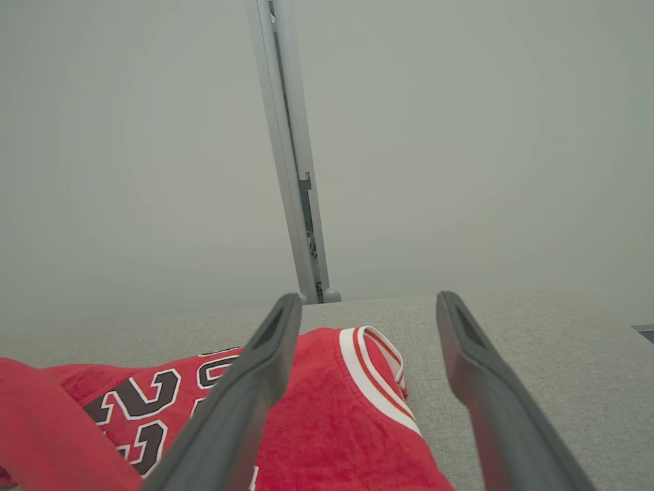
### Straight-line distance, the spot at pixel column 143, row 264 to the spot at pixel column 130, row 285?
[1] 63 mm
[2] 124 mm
1

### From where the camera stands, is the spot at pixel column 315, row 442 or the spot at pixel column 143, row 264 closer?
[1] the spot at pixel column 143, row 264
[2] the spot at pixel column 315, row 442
2

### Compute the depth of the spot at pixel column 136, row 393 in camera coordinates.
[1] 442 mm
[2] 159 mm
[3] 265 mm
3

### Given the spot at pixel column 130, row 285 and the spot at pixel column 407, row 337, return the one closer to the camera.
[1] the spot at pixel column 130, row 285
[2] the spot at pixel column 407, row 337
2

